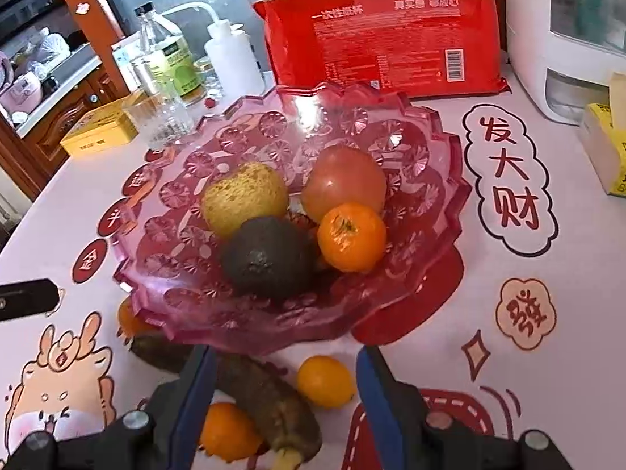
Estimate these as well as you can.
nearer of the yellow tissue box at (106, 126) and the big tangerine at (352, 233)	big tangerine
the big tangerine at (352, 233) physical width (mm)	44
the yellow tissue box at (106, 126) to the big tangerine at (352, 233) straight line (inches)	20
